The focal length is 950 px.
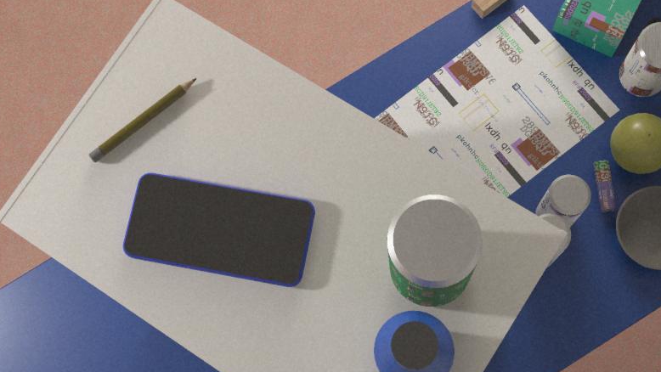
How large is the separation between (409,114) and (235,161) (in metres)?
0.614

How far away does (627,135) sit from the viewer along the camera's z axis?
128.4 centimetres

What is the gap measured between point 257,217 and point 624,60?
0.774 metres

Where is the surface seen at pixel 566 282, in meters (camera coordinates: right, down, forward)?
(0.325, 0.133, 1.312)

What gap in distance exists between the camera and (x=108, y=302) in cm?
135.5

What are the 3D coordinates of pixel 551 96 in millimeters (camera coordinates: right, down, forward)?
(320, -130, 1377)

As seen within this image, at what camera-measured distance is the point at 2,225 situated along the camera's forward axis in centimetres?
238.1

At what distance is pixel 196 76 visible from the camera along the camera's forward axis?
2.731 ft

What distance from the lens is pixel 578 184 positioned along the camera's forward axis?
1208mm

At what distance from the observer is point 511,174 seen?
53.32 inches

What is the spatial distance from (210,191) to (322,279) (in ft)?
0.394

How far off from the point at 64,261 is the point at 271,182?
18.7 centimetres

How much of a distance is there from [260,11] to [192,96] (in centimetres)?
168.2

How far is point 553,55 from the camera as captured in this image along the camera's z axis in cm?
139.2

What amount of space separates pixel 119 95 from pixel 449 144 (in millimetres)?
646

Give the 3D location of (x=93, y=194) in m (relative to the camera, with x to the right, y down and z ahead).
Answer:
(-0.203, 0.007, 0.814)

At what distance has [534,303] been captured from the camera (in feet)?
4.294

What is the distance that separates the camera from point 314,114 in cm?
81.6
